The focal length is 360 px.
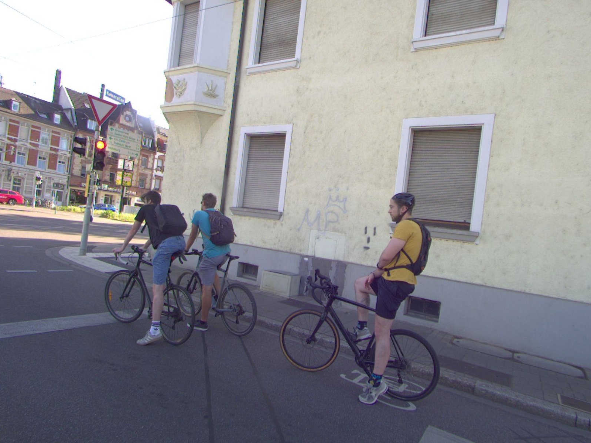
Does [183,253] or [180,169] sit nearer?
[183,253]

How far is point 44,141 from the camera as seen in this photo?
52.9m

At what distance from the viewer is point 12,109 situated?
49306mm

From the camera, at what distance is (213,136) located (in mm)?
9507

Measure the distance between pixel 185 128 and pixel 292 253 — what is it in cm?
465

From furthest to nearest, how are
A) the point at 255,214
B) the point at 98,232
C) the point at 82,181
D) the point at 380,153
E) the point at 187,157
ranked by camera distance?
the point at 82,181, the point at 98,232, the point at 187,157, the point at 255,214, the point at 380,153

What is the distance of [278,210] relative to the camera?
8375 millimetres

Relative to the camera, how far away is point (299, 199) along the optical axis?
796cm

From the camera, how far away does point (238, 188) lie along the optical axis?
8.92 m

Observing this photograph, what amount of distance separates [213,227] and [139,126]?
70.1m

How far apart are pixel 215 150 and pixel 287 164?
7.49ft

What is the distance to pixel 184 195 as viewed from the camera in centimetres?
994

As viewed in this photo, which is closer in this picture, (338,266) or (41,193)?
(338,266)

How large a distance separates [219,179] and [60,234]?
10.0m

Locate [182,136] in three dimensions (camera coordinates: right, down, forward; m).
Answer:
(-3.08, -2.21, 10.06)

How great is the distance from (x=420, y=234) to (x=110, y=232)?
20.0 metres

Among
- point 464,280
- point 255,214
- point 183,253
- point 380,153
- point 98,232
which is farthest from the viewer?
point 98,232

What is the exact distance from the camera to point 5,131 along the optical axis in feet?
160

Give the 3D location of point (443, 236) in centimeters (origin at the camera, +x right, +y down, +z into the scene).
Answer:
(254, 24, 620)

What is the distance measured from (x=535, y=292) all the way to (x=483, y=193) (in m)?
1.68

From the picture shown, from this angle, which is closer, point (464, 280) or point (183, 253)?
point (183, 253)

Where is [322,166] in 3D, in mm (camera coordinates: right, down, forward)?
(571, -1111, 7704)

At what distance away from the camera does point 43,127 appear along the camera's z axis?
171ft
